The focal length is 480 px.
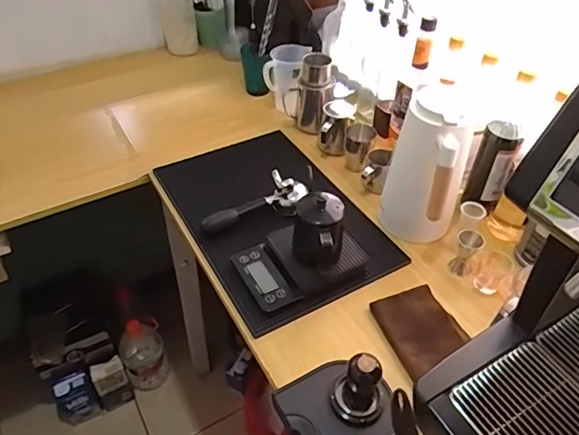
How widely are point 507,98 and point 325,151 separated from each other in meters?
0.371

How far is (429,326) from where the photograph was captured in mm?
707

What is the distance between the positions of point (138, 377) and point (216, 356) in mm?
263

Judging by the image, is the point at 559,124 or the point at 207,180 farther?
the point at 207,180

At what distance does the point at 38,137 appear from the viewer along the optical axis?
1.219 meters

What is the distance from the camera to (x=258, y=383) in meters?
1.486

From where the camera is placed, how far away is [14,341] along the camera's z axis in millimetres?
1463

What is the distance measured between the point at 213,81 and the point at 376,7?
0.474m

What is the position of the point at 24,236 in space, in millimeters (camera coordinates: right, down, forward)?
(-757, 55, 1363)

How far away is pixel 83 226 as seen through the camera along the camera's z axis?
1375mm

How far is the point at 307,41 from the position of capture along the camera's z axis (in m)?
1.185

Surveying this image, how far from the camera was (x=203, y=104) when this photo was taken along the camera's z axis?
1142mm

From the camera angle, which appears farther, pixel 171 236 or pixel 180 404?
pixel 180 404

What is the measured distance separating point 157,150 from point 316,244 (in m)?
0.474

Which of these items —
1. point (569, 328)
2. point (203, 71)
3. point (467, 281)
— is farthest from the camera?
point (203, 71)

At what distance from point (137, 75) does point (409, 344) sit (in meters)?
0.971

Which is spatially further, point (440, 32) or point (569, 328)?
point (440, 32)

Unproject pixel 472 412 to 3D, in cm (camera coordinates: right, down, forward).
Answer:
(19.0, 20.2, 50.0)

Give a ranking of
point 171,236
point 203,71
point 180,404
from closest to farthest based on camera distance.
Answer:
point 171,236 → point 203,71 → point 180,404

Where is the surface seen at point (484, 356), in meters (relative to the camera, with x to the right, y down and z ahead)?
(0.219, 0.155, 0.540)

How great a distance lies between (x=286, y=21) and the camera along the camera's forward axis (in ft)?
3.961

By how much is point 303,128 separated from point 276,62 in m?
0.161

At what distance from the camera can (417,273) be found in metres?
0.815
